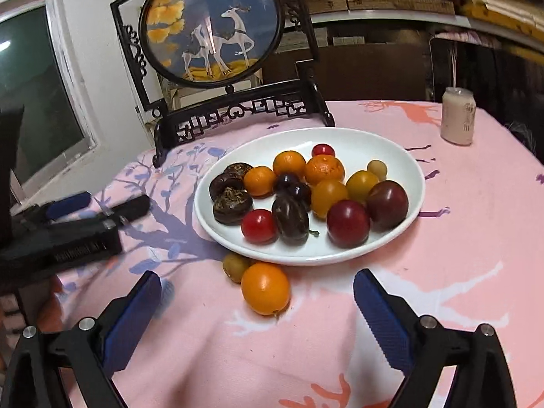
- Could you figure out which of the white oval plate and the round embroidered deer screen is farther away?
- The round embroidered deer screen
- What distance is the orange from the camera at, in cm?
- 16.2 cm
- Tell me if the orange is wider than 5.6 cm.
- No
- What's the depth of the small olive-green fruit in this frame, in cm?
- 19.2 cm
